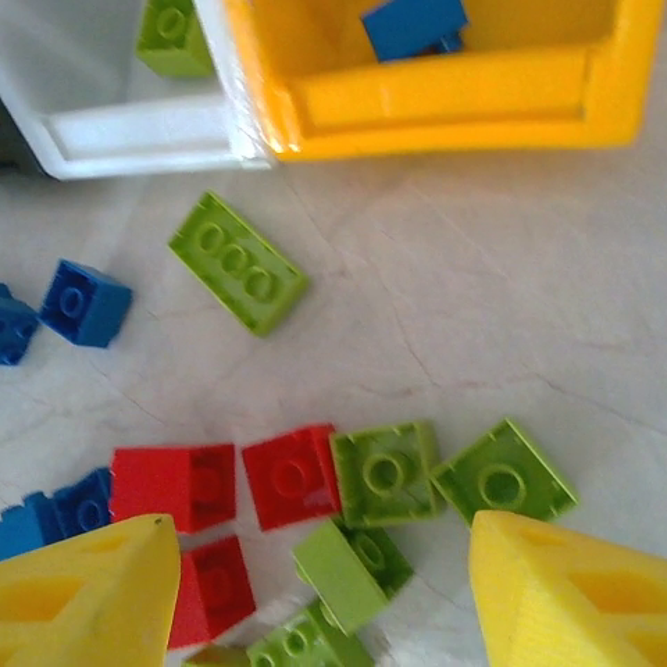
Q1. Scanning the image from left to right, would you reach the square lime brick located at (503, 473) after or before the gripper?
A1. After

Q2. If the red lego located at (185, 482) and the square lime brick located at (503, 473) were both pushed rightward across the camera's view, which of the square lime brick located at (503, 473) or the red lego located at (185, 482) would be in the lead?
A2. The square lime brick

